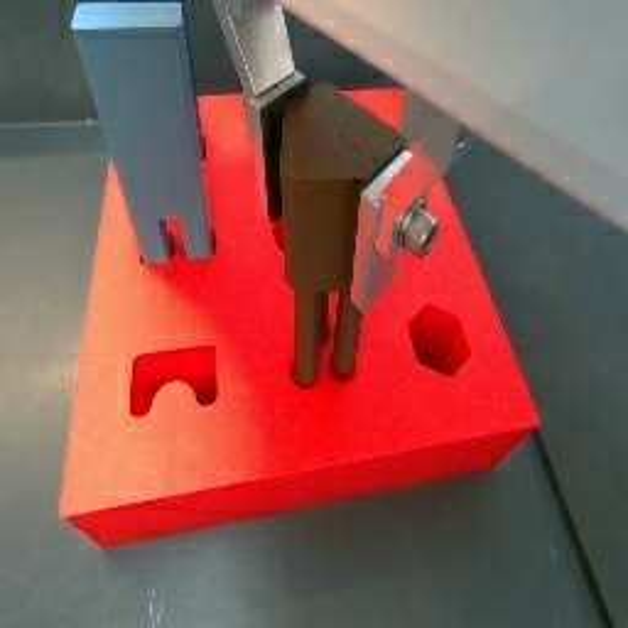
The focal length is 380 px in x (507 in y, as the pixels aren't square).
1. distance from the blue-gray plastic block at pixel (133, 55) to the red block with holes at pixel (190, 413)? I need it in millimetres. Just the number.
119
